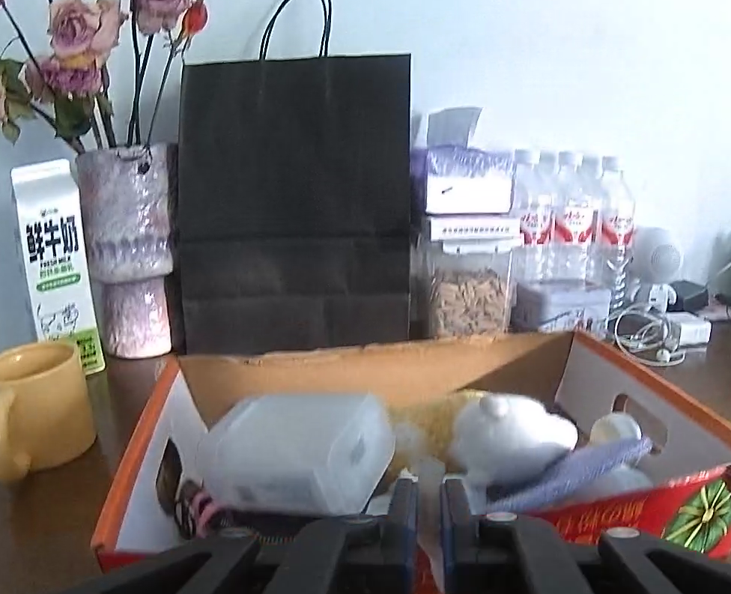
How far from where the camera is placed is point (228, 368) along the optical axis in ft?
1.34

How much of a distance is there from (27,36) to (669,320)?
36.42 inches

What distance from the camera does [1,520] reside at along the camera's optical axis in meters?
0.31

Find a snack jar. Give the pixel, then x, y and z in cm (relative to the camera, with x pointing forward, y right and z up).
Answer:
[466, 298], at (61.8, 11.2, -0.1)

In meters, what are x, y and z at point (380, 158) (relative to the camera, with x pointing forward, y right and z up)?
(0.581, 0.013, 0.147)

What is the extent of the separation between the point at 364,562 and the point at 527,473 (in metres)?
0.20

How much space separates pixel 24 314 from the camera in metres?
0.69

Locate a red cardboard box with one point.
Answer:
[627,515]

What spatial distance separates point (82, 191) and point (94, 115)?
8.4 centimetres

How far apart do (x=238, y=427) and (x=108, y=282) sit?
1.276ft

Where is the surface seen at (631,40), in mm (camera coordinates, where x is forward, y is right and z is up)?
(672, 362, 377)

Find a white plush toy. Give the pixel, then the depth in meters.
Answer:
[507, 433], 0.268 meters

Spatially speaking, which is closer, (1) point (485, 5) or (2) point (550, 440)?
(2) point (550, 440)

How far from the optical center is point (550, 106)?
0.69m

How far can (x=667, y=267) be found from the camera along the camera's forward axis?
2.265ft

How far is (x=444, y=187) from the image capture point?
0.57m

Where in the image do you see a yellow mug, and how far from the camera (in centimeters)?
(32, 410), 35.8 centimeters

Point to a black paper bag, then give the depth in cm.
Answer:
[294, 201], 59.1 cm

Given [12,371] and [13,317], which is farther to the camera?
[13,317]

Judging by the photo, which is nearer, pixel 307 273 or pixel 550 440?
pixel 550 440

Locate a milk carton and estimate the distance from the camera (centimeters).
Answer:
[55,261], 52.5 centimeters

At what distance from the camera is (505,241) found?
0.59 m

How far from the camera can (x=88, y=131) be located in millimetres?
543
